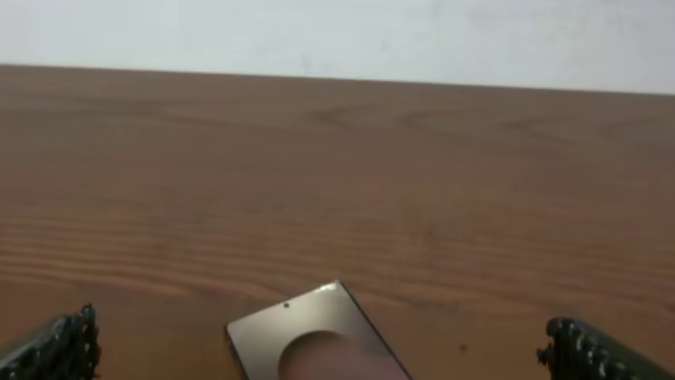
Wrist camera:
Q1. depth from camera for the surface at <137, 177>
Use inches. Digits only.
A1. 16.7

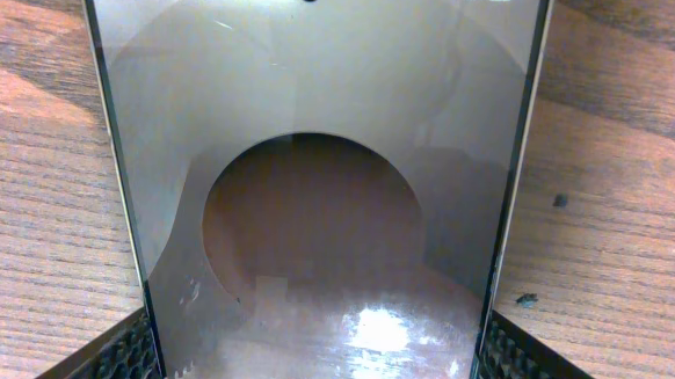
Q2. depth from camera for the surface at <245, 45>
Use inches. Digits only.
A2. 2.7

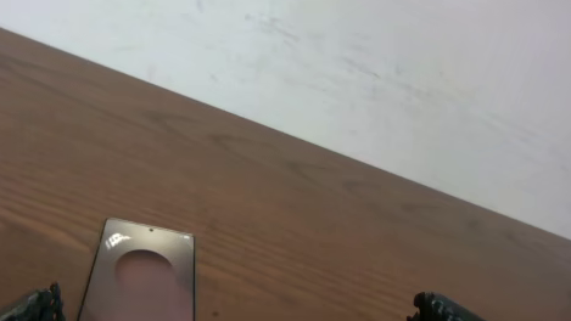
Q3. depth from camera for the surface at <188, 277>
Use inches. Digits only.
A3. 12.0

